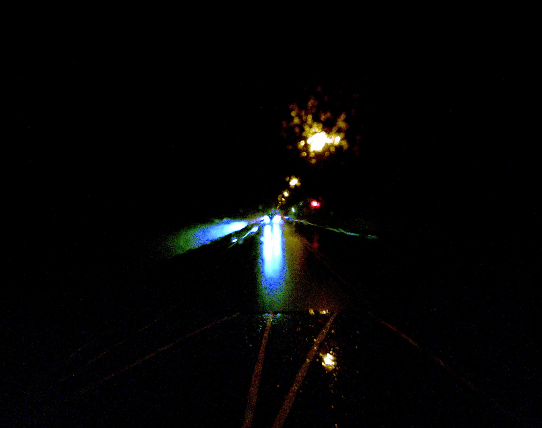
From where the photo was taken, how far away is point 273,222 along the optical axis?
29.6 m

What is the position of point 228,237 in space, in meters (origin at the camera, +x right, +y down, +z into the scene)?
(-3.02, 1.46, 13.11)

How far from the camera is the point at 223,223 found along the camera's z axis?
13.1 metres

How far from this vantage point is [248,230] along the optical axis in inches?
747

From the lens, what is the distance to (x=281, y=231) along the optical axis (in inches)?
696

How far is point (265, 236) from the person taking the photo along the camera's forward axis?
47.9 feet

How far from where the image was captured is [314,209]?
3251cm

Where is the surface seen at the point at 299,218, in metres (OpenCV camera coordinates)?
(7.37, 0.54, 50.21)

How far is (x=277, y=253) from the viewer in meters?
8.14

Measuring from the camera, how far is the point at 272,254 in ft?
26.4

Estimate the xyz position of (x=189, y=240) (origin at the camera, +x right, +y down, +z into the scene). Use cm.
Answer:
(-338, 100, 777)

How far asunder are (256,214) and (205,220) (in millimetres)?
29242

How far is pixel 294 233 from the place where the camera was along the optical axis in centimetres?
1612

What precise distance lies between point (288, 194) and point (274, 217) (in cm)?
534
